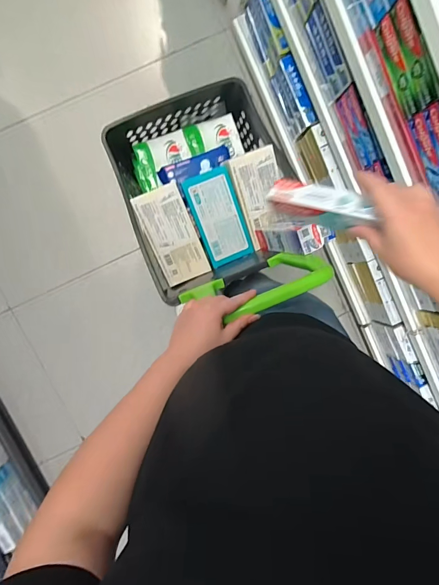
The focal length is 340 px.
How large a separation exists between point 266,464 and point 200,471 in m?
0.063

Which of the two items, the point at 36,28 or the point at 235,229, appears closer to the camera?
the point at 235,229

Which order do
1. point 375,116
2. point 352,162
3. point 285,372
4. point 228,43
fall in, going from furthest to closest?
point 228,43 > point 352,162 > point 375,116 > point 285,372

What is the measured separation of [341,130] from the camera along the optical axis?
3.197 feet

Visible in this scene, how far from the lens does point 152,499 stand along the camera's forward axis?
0.278 m

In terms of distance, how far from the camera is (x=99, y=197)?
4.205 feet

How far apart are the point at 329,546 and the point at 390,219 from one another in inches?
13.14

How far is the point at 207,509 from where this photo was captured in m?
0.287

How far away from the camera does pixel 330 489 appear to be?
0.994 feet

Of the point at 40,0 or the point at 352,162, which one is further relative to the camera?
the point at 40,0

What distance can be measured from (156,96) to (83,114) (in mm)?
265

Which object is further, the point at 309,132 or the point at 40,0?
the point at 40,0

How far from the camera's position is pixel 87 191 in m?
1.266

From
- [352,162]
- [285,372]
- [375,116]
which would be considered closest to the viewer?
[285,372]

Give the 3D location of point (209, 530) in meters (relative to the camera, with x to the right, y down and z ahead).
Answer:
(-0.008, 0.193, 0.279)

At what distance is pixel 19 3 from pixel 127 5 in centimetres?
43.0

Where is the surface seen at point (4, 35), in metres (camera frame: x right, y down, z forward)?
(-0.819, -0.977, 1.307)

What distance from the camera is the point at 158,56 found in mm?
1235

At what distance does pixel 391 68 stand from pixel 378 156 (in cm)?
19.7

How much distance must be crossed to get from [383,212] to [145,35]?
1272 mm

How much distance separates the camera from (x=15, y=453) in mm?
1200

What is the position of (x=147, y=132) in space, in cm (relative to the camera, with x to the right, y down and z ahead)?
(-18.7, -41.6, 89.5)

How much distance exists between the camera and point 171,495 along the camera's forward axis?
0.945 ft
